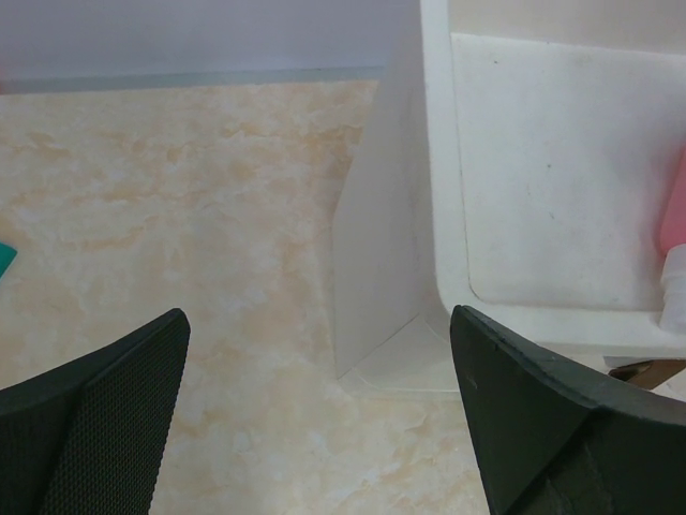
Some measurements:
If I'm looking through this camera, how far away is the spot at pixel column 34, row 225 in meters? No need to be exact. Just the number. -> 0.42
If I'm looking through this camera, how far away is the spot at pixel column 151, row 259 in meters? No need to be exact. Just the number. -> 0.43
If I'm looking through this camera, how far away is the spot at pixel column 228, row 416 in meters? No need to be exact. Just the number. -> 0.39
If I'm looking through this camera, how far away is the spot at pixel column 136, row 218 in meters? No need to be exact. Just the number. -> 0.44
If I'm looking through this camera, how far away is the spot at pixel column 56, row 174 in meters? No need to be exact. Just the number. -> 0.45
If I'm looking through this camera, how far away is the spot at pixel column 212, row 38 in meters? No need to be exact. Just the number. -> 0.51
